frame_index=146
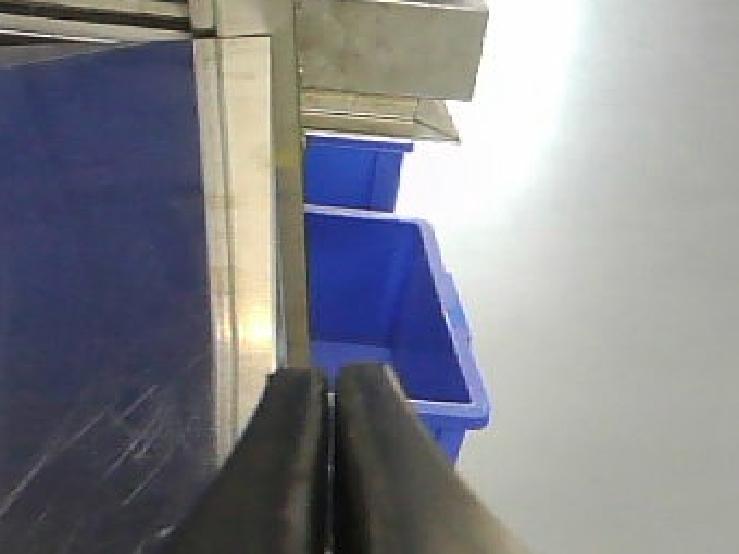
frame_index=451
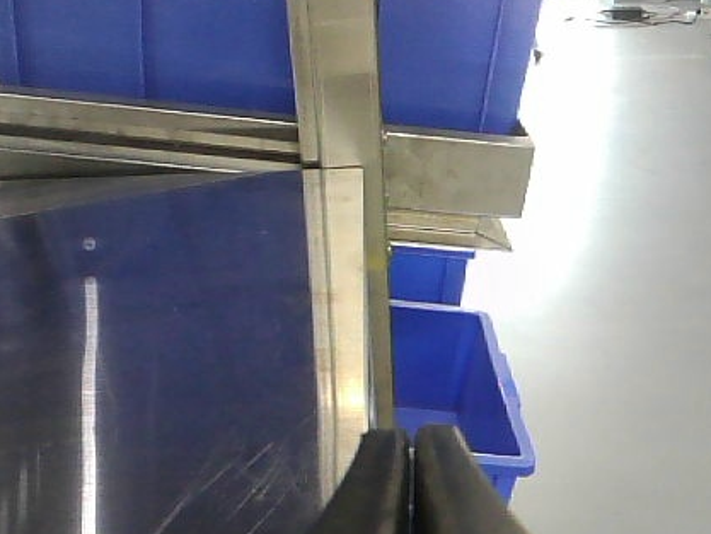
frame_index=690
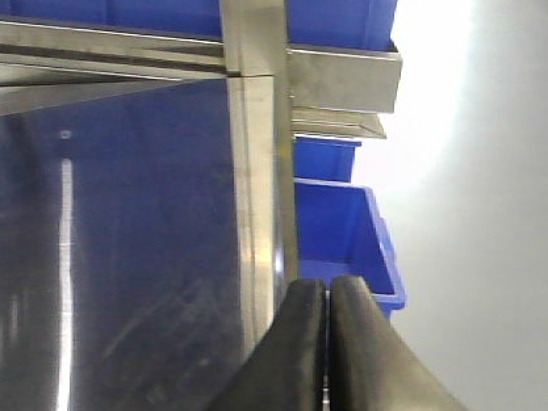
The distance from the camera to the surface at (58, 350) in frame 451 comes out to 43.5 cm.
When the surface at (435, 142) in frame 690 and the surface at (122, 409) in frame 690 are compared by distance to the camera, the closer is the surface at (122, 409) in frame 690.
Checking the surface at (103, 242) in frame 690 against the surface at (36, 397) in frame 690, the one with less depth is the surface at (36, 397) in frame 690.
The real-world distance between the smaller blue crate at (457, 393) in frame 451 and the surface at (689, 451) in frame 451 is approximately 49.9 cm.
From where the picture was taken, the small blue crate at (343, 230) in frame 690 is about 132.6 cm away.
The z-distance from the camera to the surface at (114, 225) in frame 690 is 43.1 cm.
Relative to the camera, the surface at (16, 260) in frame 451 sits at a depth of 53.7 cm.
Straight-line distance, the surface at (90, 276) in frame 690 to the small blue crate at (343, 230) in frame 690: 97.2 cm.
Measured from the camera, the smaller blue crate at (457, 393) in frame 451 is 131.2 cm away.
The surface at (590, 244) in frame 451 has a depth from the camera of 226.6 cm.
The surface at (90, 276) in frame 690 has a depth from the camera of 38.5 cm.
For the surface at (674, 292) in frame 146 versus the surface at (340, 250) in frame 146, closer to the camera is the surface at (340, 250) in frame 146.
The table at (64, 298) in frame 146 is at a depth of 40.1 cm.
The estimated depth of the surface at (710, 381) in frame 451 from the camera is 168.1 cm.
